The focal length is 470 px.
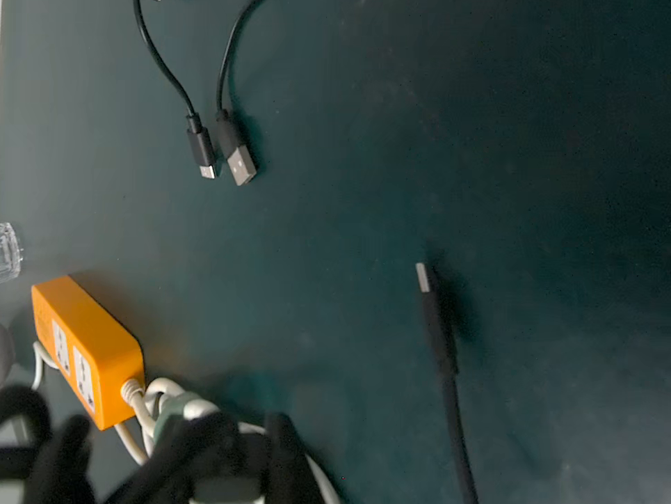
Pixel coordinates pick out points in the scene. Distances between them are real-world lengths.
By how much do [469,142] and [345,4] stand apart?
0.055 m

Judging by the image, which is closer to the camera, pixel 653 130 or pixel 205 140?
pixel 653 130

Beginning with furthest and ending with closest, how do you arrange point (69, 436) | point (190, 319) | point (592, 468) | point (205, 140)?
1. point (190, 319)
2. point (205, 140)
3. point (592, 468)
4. point (69, 436)

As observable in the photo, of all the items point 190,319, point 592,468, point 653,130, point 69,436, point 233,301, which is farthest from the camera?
point 190,319

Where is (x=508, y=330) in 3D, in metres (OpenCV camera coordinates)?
(0.042, 0.017, 0.139)

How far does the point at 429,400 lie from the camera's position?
160 millimetres

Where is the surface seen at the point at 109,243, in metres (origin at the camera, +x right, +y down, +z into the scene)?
(-0.158, -0.004, 0.308)

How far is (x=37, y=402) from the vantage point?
86 mm

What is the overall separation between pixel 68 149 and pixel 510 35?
32.9cm

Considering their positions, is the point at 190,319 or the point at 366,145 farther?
the point at 190,319

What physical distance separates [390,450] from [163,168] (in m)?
0.160

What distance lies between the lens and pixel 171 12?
20.4 cm

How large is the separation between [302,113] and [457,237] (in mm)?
65

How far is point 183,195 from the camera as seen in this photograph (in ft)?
0.748

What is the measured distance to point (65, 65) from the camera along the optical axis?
0.306m

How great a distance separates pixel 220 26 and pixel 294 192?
7.5 centimetres

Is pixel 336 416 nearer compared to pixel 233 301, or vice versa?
pixel 336 416

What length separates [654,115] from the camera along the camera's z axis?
108 millimetres

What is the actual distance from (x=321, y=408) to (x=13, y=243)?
517 millimetres

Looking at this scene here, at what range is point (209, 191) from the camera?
0.212 meters

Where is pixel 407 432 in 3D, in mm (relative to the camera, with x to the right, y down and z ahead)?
(20, 52, 168)

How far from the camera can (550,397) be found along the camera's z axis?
5.37 inches

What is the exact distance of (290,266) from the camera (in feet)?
0.615
